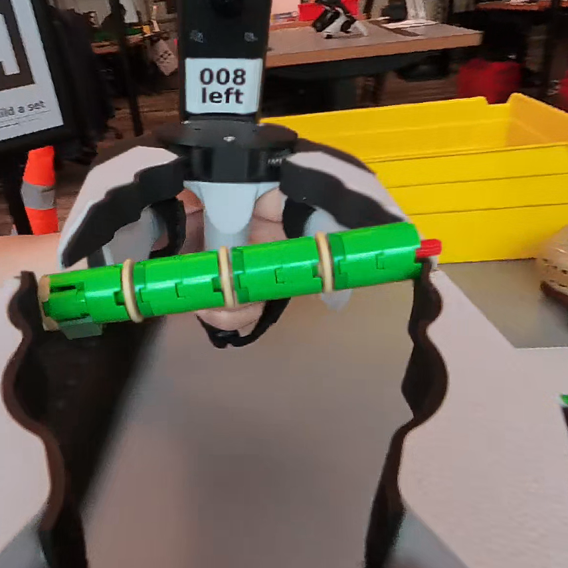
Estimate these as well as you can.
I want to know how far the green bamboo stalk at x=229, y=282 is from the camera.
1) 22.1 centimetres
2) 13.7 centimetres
2

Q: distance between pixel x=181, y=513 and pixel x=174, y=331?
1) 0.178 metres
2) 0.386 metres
1

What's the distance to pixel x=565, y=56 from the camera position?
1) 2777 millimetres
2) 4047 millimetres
2

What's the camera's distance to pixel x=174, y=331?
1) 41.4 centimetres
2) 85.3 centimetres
1

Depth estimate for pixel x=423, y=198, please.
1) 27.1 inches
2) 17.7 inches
2

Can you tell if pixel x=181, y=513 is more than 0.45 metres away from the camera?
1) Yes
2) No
2

